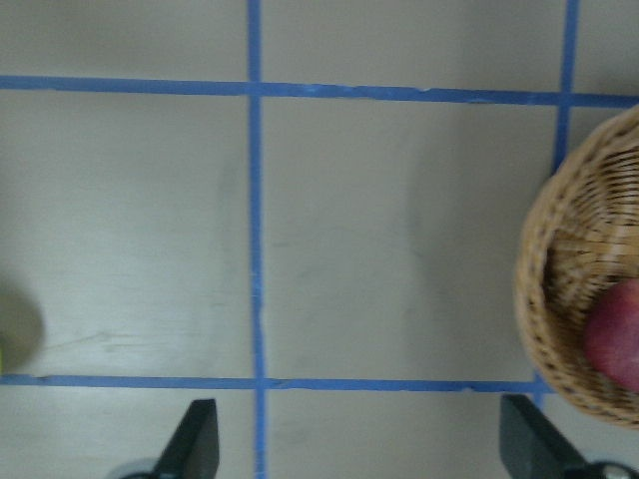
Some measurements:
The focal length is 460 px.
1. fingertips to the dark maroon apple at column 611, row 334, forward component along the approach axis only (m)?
0.161
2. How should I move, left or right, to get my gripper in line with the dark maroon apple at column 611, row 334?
right
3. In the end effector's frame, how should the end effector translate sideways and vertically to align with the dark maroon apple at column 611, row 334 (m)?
right 0.190, then down 0.027
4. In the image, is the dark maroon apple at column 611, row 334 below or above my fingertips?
above
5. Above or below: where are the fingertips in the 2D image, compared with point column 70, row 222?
below
